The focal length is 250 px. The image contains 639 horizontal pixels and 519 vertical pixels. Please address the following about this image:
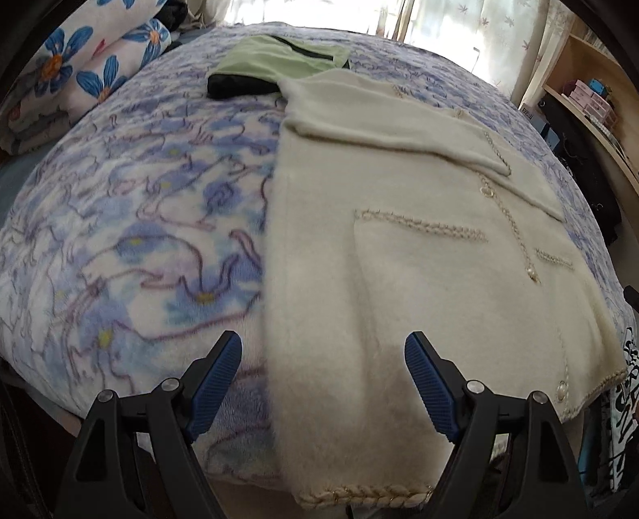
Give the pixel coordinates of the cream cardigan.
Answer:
(361, 245)

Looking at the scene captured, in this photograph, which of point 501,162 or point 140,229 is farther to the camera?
point 501,162

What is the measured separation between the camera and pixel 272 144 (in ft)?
0.938

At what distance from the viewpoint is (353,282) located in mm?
175

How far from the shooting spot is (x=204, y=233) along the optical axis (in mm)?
200

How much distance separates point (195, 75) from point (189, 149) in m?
0.352

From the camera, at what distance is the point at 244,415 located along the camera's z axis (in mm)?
128

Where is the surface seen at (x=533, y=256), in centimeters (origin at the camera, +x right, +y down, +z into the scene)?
(28.0, -0.8, 23.8)

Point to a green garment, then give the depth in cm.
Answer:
(281, 59), 39.2 cm

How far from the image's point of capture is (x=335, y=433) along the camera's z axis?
117 mm

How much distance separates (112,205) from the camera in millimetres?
197

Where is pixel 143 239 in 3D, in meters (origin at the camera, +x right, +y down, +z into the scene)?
(-0.156, -0.020, 0.182)

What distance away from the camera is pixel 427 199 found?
0.249 metres

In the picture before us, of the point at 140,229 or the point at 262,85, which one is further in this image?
the point at 262,85

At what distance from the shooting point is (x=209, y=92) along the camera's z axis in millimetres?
358

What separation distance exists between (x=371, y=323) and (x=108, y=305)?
0.196 meters

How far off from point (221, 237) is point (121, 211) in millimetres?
124

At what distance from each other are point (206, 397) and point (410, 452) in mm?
120

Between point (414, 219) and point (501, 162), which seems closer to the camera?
point (414, 219)

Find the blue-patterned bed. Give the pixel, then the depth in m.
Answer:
(138, 217), 0.194 m
